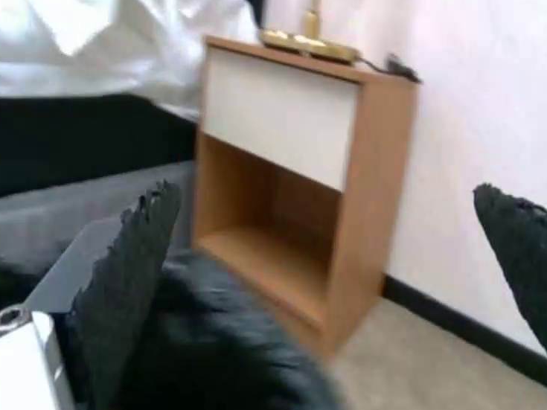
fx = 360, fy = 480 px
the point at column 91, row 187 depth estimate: 763 mm
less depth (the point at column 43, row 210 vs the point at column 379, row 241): The point at column 43, row 210
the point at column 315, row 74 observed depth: 655 mm
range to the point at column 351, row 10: 957 mm
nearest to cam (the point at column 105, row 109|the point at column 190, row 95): The point at column 105, row 109
